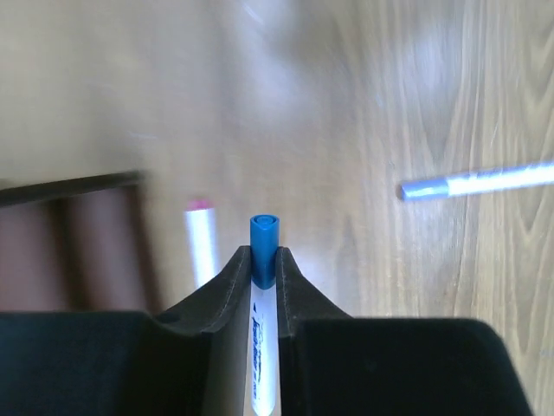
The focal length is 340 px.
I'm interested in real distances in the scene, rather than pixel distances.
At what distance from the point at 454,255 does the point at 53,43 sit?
342mm

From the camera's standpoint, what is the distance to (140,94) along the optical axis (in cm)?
25.2

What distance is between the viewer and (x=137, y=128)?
25.6 centimetres

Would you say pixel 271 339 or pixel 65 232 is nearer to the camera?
pixel 271 339

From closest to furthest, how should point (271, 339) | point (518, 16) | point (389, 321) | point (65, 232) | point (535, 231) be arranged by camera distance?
point (389, 321), point (271, 339), point (65, 232), point (518, 16), point (535, 231)

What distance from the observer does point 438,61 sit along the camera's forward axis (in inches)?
9.29

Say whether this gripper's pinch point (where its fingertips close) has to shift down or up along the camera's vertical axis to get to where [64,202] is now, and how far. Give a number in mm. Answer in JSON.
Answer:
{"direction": "up", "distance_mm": 24}

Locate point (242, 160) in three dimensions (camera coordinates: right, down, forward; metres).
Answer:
(-0.027, -0.039, 0.256)

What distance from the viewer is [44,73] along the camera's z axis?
25.4 cm

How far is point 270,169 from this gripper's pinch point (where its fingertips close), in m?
0.118

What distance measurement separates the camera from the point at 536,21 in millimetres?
228

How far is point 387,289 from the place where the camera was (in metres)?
0.265

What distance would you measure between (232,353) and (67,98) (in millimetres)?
260

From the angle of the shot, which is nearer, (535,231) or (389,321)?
(389,321)

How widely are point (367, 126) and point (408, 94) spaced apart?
3.6cm

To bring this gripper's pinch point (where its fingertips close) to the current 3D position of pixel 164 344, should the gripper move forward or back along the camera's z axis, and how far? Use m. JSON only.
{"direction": "back", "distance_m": 0.106}

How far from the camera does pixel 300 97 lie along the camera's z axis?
0.246m

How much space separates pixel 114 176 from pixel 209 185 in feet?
0.220

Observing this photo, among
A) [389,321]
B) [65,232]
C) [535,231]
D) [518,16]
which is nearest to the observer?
[389,321]

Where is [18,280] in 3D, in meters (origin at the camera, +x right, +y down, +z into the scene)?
(-0.146, 0.038, 0.188)

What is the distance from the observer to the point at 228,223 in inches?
10.40

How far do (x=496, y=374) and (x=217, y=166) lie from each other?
0.242 m

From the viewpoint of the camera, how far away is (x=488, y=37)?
23.1 centimetres

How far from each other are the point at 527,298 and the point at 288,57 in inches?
10.14

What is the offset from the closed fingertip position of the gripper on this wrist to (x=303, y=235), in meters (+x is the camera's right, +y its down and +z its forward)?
(0.025, -0.001, 0.113)

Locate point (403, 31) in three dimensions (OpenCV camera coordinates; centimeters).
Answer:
(8.7, -12.6, 23.4)

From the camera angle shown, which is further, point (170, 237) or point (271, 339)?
point (170, 237)
